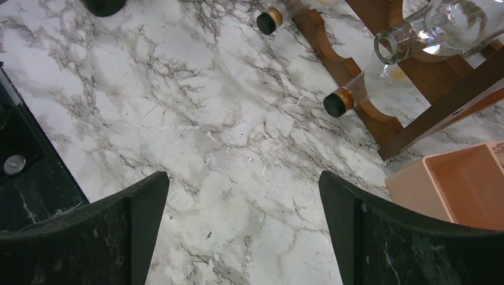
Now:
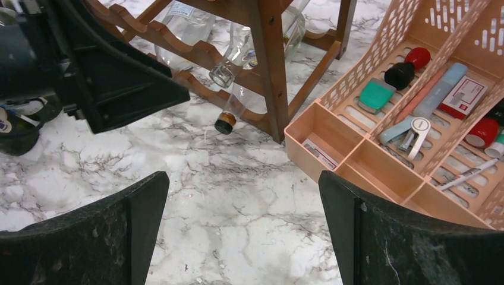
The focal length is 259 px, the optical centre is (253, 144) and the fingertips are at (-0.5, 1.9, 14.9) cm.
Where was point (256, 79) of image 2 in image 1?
[443, 76]
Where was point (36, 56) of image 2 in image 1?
out of view
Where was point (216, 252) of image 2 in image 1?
[249, 239]
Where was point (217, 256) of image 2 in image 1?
[248, 244]
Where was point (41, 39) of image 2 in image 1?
out of view
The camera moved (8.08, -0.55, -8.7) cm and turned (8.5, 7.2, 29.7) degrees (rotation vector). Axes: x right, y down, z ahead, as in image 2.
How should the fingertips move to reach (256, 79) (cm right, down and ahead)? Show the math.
In image 1: (443, 76)
Lens distortion: small
Corrected for the turn = (443, 76) rotated by (-8.5, -7.2, -29.7) degrees = (349, 50)
Shift in x = 349 − 256 = 93 px
Pixels from centre = 349 − 253 = 96 px
Depth = (focal length × move right − pixels from centre × move ahead) ÷ shift = (259 × 8.08 − 96 × (-8.7)) ÷ 93 = (2092.72 − (-835.2)) ÷ 93 = 2927.92 ÷ 93 = 31.5 cm
Right of the camera = (x − centre x) × depth ÷ focal length = (256 − 253) × 31.5 ÷ 259 = 0.4 cm
Down from the camera = (y − centre y) × depth ÷ focal length = (79 − 144) × 31.5 ÷ 259 = -7.9 cm
From the fingertips = (right, down, depth) − fingertips = (0.4, -7.9, 31.5) − (-0.5, 1.9, 14.9) = (0.9, -9.8, 16.6) cm
Between the fingers? no
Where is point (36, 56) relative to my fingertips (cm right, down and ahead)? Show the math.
In image 1: out of view, so can't triangulate
Estimated depth ≈ 18.4 cm
Right of the camera ≈ -15.7 cm
Down from the camera ≈ -6.3 cm
From the fingertips = (right, down, depth) − fingertips = (-15.7, -6.3, 18.4) − (-0.5, 1.9, 14.9) = (-15.2, -8.2, 3.5) cm
Between the fingers? no
